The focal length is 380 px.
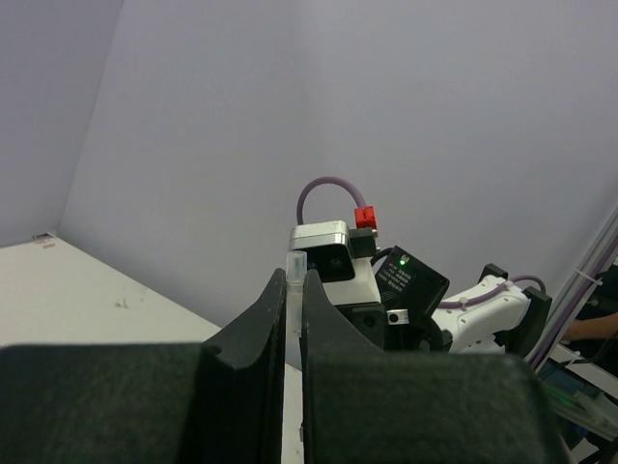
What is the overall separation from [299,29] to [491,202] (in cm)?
48.8

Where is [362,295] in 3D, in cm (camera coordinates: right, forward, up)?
(3.4, 27.1, -4.3)

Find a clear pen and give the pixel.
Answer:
(294, 263)

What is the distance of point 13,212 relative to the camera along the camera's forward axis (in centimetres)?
74.9

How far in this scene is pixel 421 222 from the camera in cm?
72.6

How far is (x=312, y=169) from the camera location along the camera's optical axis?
2.469 ft

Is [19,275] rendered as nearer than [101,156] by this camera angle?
Yes

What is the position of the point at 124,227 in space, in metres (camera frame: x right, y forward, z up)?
(-0.438, 0.857, 0.017)

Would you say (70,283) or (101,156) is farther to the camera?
(101,156)

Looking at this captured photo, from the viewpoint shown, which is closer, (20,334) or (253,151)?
(20,334)

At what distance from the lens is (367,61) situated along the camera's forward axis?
69.9cm

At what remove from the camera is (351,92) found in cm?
71.4

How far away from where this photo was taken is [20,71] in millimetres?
635

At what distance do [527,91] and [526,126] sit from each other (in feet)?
0.195

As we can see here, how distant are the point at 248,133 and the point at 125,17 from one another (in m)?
0.362

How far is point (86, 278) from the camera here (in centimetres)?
75.0

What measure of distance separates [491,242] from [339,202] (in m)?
0.299

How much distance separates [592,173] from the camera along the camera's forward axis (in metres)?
0.654
